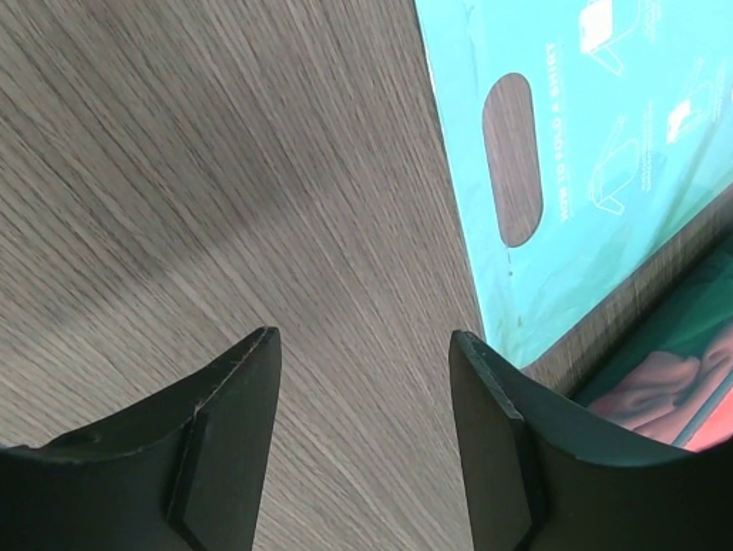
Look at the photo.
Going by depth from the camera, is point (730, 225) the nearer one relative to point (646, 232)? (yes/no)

No

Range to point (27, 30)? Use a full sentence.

The distance from the camera to point (27, 30) is 0.129 metres.

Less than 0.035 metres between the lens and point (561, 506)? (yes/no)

No

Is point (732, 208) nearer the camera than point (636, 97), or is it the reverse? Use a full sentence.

Looking at point (732, 208) and point (636, 97), what sits nearer the lens is point (636, 97).

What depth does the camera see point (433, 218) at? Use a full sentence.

The camera sees point (433, 218) at a depth of 0.229 metres.

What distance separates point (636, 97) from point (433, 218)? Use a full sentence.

Measured point to point, point (636, 97) and point (433, 218) are 0.140 metres apart.

